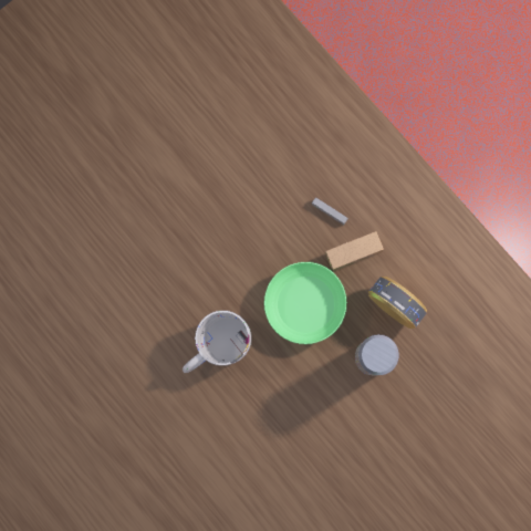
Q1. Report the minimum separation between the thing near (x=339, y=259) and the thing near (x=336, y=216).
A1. 30 millimeters

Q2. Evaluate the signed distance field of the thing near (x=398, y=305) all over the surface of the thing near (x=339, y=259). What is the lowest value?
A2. 39 millimeters

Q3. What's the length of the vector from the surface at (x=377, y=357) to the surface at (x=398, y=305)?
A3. 94 millimeters

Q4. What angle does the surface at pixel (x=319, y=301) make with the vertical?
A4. 90 degrees

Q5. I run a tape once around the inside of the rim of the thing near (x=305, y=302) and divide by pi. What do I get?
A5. 117 millimeters

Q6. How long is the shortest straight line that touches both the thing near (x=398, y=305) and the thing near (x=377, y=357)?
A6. 38 millimeters

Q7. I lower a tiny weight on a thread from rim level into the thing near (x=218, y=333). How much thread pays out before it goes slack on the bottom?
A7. 59 millimeters

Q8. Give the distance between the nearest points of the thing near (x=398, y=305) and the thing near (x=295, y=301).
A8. 33 millimeters

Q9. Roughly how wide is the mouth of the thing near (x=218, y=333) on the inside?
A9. 72 millimeters

